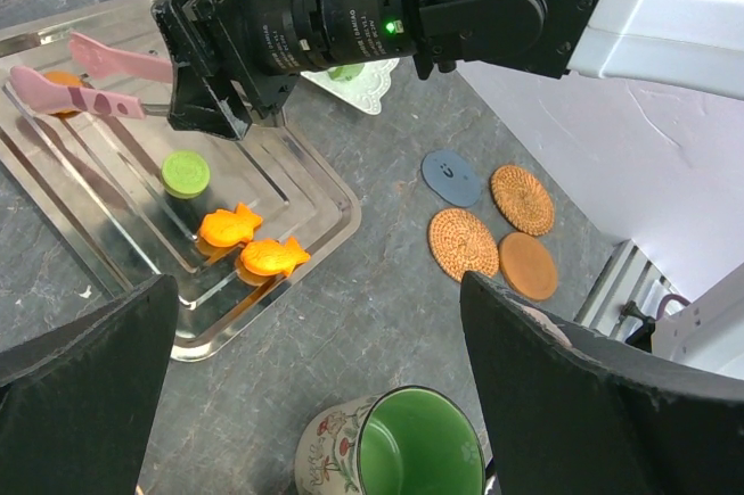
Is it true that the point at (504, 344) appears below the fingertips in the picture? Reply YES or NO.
YES
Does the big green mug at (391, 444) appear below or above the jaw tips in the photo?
below
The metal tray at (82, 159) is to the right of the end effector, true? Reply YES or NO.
NO
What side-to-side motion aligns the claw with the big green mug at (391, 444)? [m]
0.061 to the right
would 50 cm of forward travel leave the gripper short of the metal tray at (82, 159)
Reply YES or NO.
NO
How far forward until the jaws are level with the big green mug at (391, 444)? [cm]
4.0
